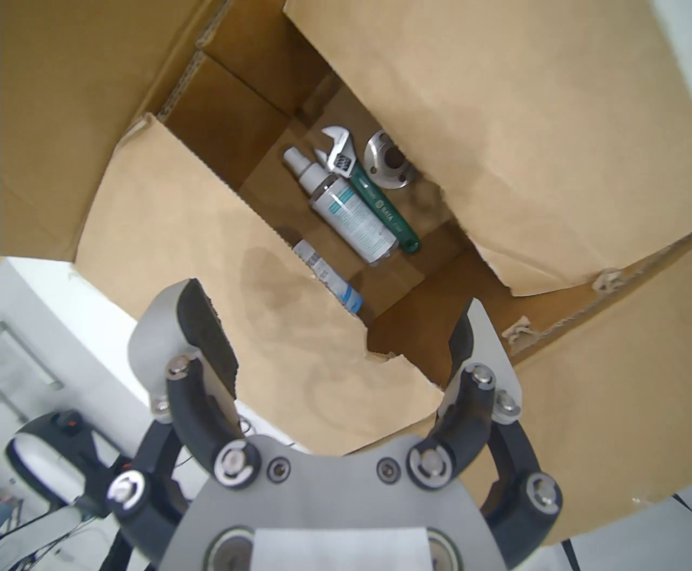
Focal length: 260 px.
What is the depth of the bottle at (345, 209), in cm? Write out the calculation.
Actual size: about 14.6 cm
Edge pixels: (286, 150), (389, 254)
Size in the image = sqrt((389 - 286)^2 + (254 - 150)^2) = 146 px
Depth = focal length * actual size / size in the image = 260 * 14.6 / 146 = 26.0 cm
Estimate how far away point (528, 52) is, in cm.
9.6
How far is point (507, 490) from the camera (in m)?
0.065
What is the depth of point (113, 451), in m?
1.445
